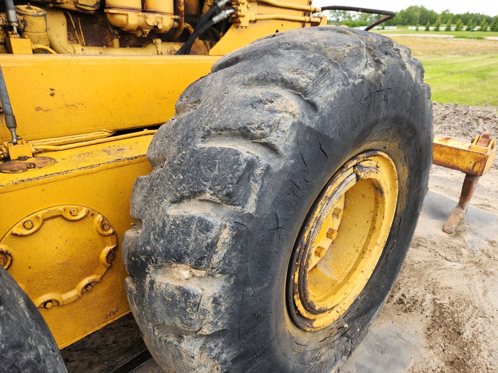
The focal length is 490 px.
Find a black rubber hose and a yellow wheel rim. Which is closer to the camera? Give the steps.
Black rubber hose: pixel (364, 10), depth ≈ 241.1 cm
Yellow wheel rim: pixel (342, 241), depth ≈ 186.7 cm
Depths: 186.7 < 241.1
Answer: yellow wheel rim
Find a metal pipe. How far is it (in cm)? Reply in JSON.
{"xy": [92, 141], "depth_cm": 154.3}
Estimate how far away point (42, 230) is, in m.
1.356
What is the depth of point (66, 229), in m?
1.390
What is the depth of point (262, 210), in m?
1.261
